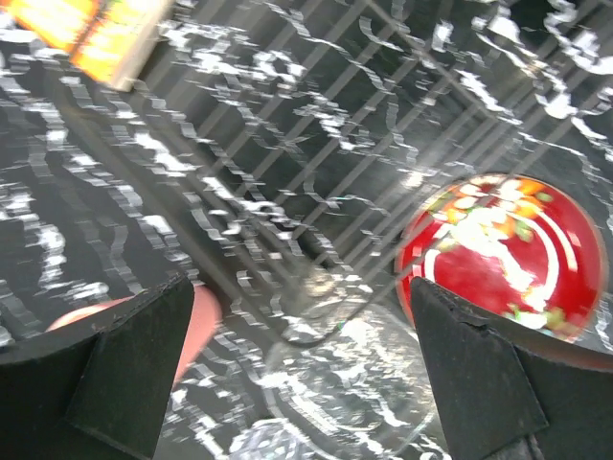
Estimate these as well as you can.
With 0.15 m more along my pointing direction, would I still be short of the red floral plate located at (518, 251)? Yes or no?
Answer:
No
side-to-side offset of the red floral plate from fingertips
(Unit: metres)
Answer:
Right 0.18 m
